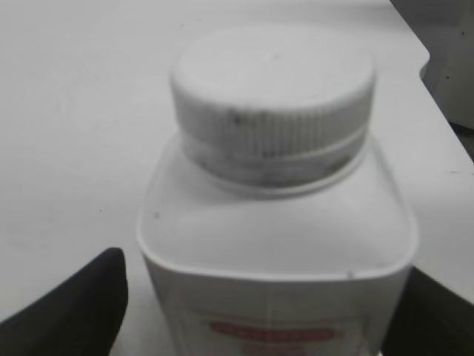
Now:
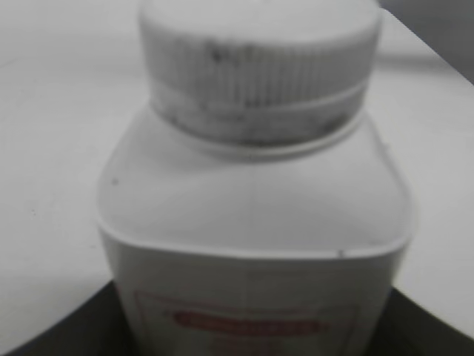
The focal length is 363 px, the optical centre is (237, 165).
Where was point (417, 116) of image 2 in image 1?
[328, 55]
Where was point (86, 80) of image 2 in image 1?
[79, 40]
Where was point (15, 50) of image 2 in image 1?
[29, 21]
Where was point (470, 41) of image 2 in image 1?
out of view
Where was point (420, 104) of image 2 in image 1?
[336, 47]
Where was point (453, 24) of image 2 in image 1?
out of view
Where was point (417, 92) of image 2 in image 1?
[339, 38]
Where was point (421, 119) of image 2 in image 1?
[330, 57]
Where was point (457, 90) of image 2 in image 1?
[374, 35]
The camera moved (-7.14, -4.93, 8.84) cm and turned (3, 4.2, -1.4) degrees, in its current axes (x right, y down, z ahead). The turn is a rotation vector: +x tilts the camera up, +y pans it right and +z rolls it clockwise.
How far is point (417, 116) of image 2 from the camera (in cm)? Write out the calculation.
Match in image 1: (328, 55)
Lens distortion: small
With the camera's turn undone = (328, 55) rotated by (-3, -4.2, 1.4) degrees = (301, 79)
Parallax in x = 301 - 417 = -116 px
Pixels from centre = 301 - 237 = 64 px
Depth = (focal length * move right - pixels from centre * move ahead) / parallax = (363 * (-7.14) - 64 * 8.84) / (-116) = (-2591.82 - 565.76) / (-116) = -3157.58 / (-116) = 27.2 cm
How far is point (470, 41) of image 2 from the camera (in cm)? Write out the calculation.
Match in image 1: out of view, so can't triangulate
Estimated depth ~ 60.9 cm
